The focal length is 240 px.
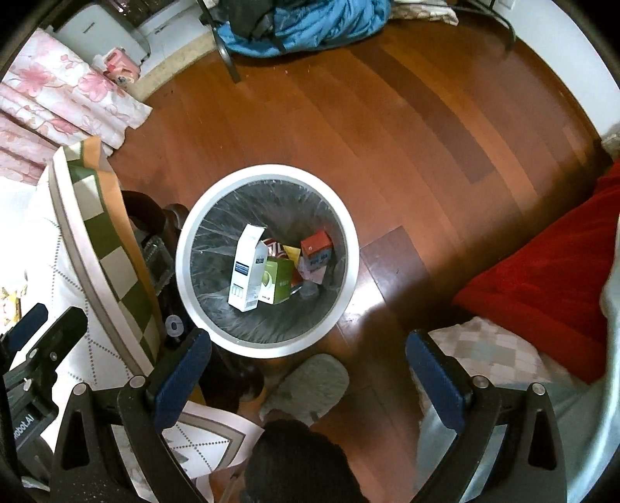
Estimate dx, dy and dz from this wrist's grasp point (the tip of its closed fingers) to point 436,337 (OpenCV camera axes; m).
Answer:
(0.177, 0.065, 0.155)

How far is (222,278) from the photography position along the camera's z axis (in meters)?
0.38

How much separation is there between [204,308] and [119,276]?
0.18 metres

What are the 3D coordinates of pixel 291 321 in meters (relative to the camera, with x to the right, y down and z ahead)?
(-0.025, 0.088, 0.360)

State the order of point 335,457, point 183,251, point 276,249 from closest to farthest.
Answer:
point 335,457, point 183,251, point 276,249

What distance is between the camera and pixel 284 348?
27.4cm

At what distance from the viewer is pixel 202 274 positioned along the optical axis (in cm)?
34.2

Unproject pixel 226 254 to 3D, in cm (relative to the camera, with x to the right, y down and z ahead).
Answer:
(-13.9, -1.7, 39.1)

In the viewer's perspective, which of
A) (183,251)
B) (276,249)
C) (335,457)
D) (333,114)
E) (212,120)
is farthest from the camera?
(212,120)

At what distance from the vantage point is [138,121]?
683 mm

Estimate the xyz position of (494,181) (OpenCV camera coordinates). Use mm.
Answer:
(521, -231, 485)

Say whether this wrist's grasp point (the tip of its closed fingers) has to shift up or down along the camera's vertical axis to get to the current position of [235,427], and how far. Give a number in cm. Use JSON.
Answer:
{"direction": "down", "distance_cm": 20.4}

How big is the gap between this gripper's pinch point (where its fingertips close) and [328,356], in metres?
0.42

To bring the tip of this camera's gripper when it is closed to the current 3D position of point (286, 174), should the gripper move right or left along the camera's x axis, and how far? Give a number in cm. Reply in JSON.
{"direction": "left", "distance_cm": 2.9}

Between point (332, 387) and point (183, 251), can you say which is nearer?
point (183, 251)

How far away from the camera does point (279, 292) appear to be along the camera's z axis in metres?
0.40

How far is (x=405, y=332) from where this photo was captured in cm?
51.2

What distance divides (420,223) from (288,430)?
20.14 inches

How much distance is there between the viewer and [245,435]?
0.935 ft

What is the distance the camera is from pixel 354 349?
0.53 m

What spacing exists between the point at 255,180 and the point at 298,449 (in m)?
0.37

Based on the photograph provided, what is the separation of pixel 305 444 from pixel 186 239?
0.33 metres

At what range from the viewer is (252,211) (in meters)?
0.37

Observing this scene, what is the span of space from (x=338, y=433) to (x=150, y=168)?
1035mm

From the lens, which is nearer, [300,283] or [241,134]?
[300,283]

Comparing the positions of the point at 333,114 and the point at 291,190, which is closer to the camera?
the point at 291,190

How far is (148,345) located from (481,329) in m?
0.53
